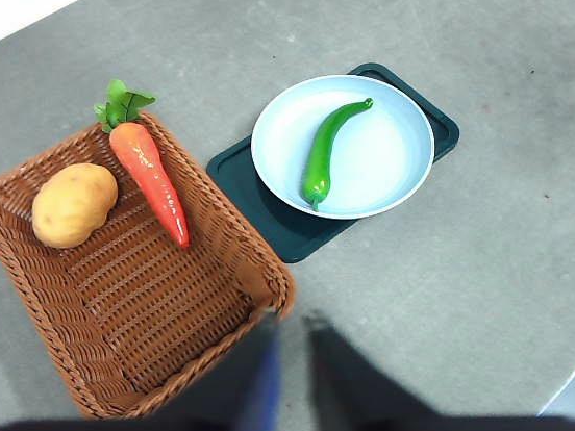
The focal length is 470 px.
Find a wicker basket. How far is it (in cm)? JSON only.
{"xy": [133, 312], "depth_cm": 44.9}
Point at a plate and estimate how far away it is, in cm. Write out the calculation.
Pixel: (383, 146)
Edge pixels: (251, 146), (433, 146)
Span in pixels = 433 - 251 = 182 px
Physical span ≈ 20.2 cm
Distance = focal length × physical span / span in pixels = 470 × 20.2 / 182 = 52.2 cm
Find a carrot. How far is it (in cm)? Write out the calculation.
Pixel: (133, 147)
Edge pixels: (113, 79), (186, 246)
Span in pixels = √((186 - 113)² + (246 - 79)²) = 182 px
Physical span ≈ 17.8 cm
Distance = focal length × physical span / span in pixels = 470 × 17.8 / 182 = 46.0 cm
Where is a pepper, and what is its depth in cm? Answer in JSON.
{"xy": [317, 180], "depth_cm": 49.1}
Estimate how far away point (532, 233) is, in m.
0.490
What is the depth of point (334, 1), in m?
0.675
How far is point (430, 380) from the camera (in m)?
0.425
